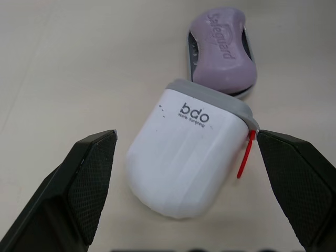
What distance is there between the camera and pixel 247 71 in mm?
153

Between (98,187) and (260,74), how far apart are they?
144 millimetres

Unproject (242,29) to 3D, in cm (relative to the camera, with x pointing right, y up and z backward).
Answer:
(6.3, 8.2, -17.4)

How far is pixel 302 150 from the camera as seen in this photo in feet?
0.232

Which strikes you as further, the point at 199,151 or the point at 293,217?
the point at 199,151

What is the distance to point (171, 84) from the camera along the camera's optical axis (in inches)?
5.81

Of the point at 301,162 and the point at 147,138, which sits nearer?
the point at 301,162

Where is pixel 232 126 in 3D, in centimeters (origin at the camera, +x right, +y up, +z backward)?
(3.8, 0.0, -12.2)

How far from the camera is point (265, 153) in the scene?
0.096 metres

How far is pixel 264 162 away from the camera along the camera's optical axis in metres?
0.096

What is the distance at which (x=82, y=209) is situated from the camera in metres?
0.066

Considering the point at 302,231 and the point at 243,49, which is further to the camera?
the point at 243,49

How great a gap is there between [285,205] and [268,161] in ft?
0.066

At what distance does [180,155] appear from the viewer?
12.0cm

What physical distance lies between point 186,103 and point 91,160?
78 mm

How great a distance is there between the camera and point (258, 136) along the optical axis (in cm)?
10.1

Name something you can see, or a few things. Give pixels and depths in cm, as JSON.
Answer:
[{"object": "soap-case lid", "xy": [178, 158], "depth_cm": 12.0}]

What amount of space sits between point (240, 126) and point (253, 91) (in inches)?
1.78
